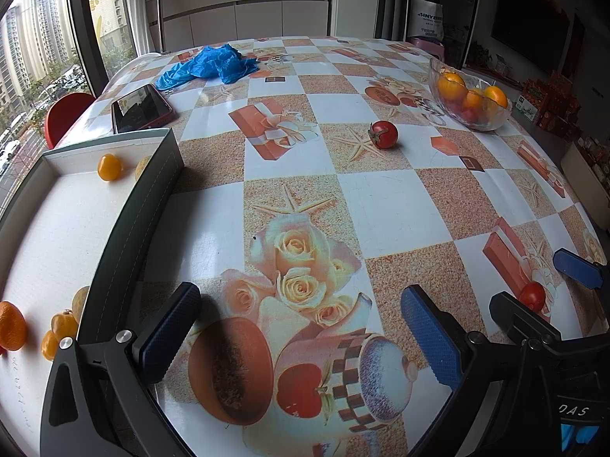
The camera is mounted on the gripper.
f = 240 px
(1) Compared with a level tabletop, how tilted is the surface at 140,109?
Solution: Approx. 1 degree.
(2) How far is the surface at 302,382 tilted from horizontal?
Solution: Approx. 0 degrees.
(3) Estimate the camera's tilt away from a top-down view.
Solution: Approx. 34 degrees.
